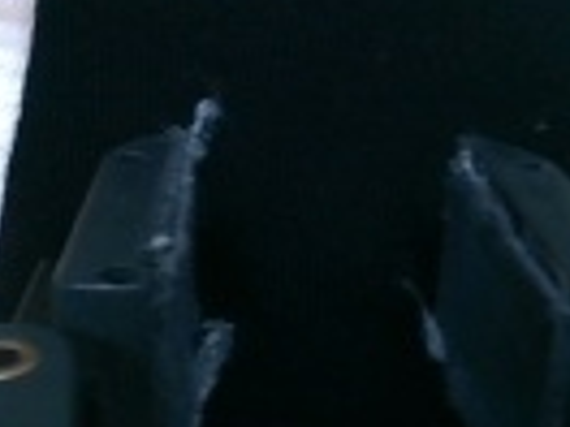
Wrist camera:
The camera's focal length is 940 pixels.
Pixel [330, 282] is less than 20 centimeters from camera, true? Yes
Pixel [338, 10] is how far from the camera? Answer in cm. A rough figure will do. Close to 11 centimeters.
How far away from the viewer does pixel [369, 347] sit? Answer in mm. Depth: 94 millimeters.
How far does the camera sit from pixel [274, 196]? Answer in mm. The camera is 100 millimeters from pixel [274, 196].
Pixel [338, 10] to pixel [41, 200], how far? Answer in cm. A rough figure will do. roughly 4 centimeters
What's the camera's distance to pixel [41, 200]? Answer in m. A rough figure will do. 0.11 meters or so.
